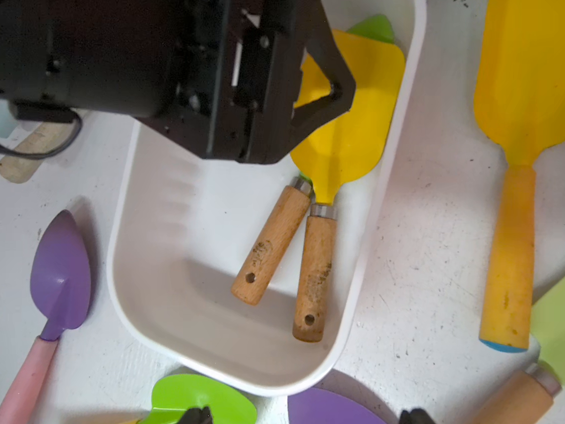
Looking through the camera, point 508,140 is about 20.9 centimeters away.
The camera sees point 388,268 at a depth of 23.2 centimeters.
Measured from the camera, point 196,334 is 23.5 centimeters away.
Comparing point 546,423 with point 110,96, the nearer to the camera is point 110,96.
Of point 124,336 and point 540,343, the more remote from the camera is point 124,336.
